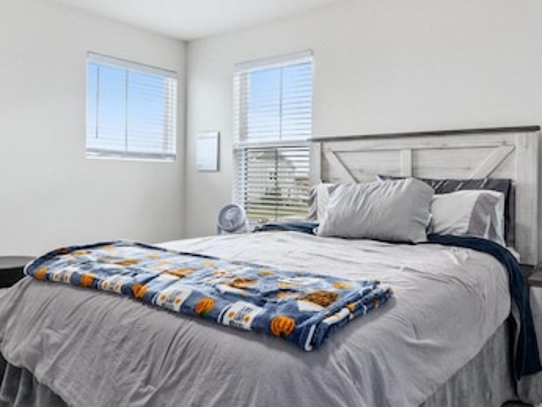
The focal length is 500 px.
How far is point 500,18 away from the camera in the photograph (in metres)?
2.96

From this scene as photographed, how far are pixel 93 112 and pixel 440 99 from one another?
9.19 ft

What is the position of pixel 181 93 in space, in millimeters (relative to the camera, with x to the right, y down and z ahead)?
(-853, -1079, 4946)

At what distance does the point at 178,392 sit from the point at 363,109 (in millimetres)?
2791

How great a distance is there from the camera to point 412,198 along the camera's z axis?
2719 mm

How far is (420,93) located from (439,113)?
0.21 meters

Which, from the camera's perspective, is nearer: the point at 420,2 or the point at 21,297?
the point at 21,297

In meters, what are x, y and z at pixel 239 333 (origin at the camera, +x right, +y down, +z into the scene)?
(-0.07, 0.33, 1.31)

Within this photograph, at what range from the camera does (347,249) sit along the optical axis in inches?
98.1

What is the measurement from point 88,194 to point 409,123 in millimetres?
2642

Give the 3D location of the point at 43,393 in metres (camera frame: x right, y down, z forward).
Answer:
(-0.79, 0.66, 1.87)

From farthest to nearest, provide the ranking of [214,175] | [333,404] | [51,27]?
1. [214,175]
2. [51,27]
3. [333,404]

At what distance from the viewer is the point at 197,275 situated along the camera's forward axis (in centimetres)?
171

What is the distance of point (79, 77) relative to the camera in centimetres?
415

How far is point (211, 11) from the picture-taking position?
4.05m

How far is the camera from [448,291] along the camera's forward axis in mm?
1754

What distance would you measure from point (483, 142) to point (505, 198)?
397 millimetres

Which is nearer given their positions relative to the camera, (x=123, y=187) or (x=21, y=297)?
(x=21, y=297)

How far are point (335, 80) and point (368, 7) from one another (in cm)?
59

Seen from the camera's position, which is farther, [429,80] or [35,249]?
[35,249]

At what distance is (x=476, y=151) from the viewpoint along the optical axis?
9.83 ft

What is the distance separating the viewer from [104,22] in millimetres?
4263

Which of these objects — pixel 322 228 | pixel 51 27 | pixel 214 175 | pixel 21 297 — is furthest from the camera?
pixel 214 175
